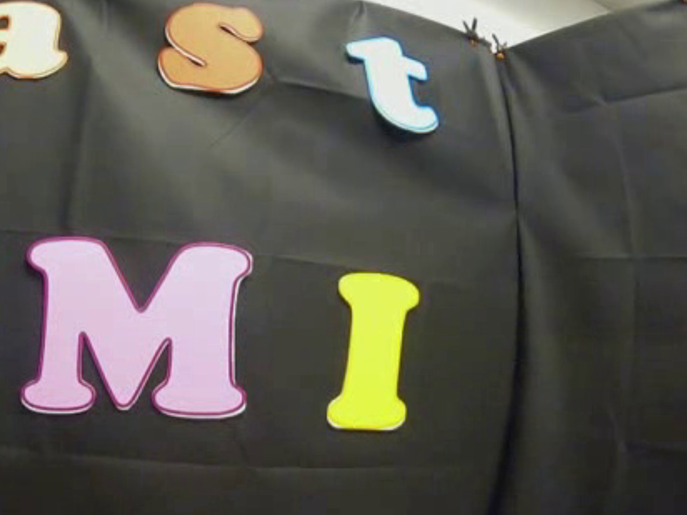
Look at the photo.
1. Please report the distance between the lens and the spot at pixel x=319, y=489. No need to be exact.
It's about 885mm away.
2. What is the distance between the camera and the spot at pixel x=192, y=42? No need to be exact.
About 1000mm from the camera.
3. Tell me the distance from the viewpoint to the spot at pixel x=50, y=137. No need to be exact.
It's 836mm away.
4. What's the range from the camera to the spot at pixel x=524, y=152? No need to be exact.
Maybe 1273mm.
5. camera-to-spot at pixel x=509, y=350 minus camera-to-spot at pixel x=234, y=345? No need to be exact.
Approximately 260mm.
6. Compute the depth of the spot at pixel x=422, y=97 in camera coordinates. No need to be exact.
Roughly 1207mm.
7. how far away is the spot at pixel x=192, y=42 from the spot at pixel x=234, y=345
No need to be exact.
Roughly 689mm.
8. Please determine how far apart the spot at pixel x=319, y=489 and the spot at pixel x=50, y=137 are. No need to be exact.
I'd say 856mm.
